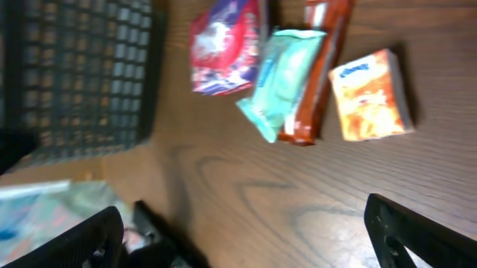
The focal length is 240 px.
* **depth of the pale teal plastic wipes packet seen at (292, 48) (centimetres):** 25.3
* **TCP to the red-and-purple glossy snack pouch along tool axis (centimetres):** 25.6
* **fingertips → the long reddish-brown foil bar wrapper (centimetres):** 19.1
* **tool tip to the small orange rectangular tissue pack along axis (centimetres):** 14.0
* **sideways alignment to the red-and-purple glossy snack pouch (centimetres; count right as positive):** -1.4
